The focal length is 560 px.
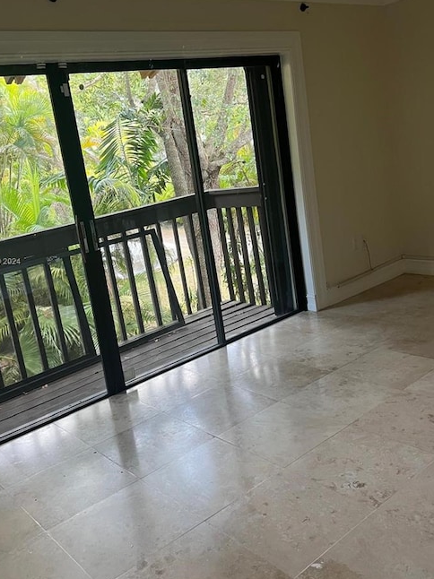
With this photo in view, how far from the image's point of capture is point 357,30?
15.0ft

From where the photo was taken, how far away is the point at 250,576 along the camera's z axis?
1.92 meters

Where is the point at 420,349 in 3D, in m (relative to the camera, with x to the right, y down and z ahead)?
(1.25, 0.37, 3.56)

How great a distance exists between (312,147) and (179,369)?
1994mm

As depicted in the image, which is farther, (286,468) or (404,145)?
(404,145)

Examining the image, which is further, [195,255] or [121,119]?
[195,255]

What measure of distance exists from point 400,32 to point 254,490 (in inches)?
160

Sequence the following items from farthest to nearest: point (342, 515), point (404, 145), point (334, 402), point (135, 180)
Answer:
point (404, 145)
point (135, 180)
point (334, 402)
point (342, 515)

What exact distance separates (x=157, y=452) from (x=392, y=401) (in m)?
1.22

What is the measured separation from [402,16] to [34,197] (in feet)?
11.5

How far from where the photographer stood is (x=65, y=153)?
3149 mm

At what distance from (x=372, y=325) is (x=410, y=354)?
1.94 ft

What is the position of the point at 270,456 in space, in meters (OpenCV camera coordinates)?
(0.24, 0.76, 2.59)

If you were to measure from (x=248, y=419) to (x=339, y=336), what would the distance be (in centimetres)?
125

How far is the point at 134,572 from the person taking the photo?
201 centimetres

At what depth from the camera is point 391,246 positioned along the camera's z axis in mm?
5136

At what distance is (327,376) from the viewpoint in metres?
3.34

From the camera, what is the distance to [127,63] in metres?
3.36

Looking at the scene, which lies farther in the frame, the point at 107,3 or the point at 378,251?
the point at 378,251

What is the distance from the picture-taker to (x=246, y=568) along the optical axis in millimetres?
1960

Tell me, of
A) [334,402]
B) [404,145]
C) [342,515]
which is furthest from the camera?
[404,145]

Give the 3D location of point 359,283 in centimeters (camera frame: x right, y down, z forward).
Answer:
(121, -5, 485)

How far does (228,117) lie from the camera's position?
160 inches
